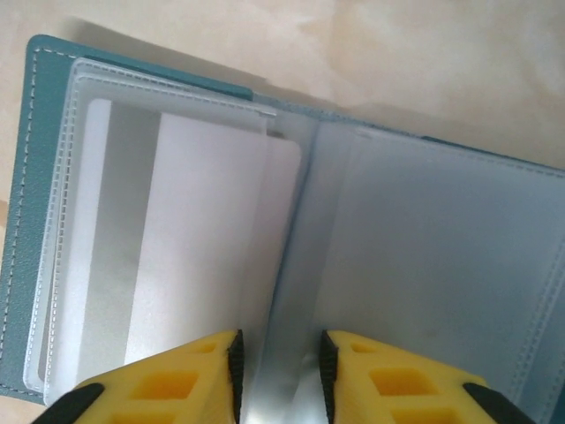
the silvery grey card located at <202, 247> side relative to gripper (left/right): left
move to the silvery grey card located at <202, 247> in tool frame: 0.021 m left; 0.026 m up; 0.008 m forward
